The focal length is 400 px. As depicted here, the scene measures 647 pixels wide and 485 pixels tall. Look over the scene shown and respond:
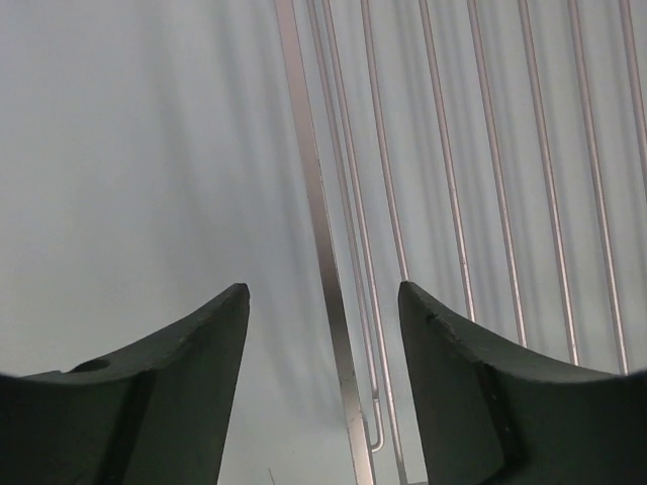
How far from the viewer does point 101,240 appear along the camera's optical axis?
0.811 feet

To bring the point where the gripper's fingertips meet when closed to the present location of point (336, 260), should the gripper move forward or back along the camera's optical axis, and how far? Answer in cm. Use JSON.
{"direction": "forward", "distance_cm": 9.0}

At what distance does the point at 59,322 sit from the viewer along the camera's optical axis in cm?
25.2

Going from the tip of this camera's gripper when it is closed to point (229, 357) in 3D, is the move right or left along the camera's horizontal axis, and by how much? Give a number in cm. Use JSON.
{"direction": "left", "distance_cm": 3.1}

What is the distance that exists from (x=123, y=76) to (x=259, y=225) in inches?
4.91

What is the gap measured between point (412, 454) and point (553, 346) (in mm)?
109

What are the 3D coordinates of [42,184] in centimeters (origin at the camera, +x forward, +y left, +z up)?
(24.8, 18.0, 3.9)

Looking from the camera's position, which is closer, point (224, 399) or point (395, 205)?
point (224, 399)

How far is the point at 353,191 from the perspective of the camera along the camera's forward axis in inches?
9.32

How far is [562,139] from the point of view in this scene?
0.229 metres

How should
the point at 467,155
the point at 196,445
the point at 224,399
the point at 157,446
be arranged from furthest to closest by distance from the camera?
the point at 467,155, the point at 224,399, the point at 196,445, the point at 157,446

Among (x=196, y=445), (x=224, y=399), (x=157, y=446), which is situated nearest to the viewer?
(x=157, y=446)

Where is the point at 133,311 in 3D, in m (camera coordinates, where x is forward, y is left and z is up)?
(0.248, 0.122, -0.042)

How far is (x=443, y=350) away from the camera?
0.279 ft

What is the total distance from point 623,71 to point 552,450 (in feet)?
0.855

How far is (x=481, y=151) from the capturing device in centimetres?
23.2

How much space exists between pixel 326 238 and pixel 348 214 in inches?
0.78

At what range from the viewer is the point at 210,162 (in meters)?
0.241

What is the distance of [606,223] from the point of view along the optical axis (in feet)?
0.757

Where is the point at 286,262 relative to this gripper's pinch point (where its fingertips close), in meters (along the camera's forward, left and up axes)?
(0.092, 0.023, 0.008)

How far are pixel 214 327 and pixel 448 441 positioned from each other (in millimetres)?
70

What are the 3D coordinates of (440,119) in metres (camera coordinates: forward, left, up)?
(0.232, -0.067, 0.074)

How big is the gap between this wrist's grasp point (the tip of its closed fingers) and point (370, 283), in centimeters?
9.5

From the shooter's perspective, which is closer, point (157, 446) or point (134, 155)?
point (157, 446)

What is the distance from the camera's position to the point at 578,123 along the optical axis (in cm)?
22.8

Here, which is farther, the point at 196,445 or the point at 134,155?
the point at 134,155

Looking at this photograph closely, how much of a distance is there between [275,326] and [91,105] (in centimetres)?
17.9
